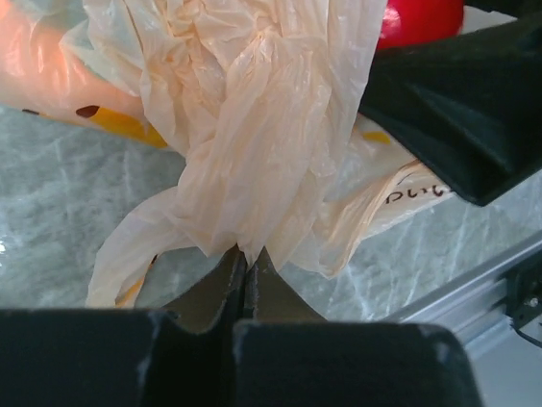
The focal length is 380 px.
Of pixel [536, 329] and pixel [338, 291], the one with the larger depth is pixel [536, 329].
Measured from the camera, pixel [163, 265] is 21.0 cm away.
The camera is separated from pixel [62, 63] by 16.0 cm.
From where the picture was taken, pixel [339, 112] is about 13.0 cm away.
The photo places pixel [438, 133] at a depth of 13.8 cm.
